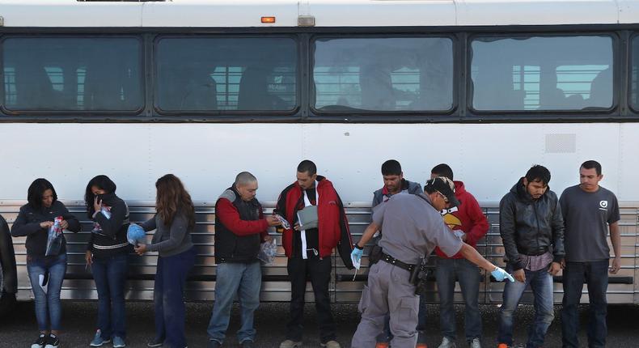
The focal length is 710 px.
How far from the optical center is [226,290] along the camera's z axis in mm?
6941

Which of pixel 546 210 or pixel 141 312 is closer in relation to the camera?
pixel 546 210

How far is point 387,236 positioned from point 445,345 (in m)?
2.01

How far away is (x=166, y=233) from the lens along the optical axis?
6.83 metres

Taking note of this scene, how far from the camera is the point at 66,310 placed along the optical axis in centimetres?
889

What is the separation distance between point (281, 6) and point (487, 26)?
211 cm

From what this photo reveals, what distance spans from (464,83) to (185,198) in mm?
3015

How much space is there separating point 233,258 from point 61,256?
1.72 meters

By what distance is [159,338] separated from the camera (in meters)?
7.17

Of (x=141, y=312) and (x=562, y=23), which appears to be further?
(x=141, y=312)

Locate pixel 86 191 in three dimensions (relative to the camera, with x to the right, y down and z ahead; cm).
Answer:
(-233, 17, 709)

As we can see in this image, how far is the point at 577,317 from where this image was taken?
22.2 feet

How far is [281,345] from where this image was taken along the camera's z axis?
7.11 meters

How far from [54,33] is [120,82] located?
0.85 meters

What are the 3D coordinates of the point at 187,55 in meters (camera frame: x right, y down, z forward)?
(-1.37, -1.22, 7.33)

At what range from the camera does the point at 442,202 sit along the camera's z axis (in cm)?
547

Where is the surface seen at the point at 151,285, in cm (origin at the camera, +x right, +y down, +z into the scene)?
(-177, 117, 746)

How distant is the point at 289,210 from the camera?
7023mm

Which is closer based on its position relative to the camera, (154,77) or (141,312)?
(154,77)

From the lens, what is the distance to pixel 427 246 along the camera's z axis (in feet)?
18.0

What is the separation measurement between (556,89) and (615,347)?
269 centimetres
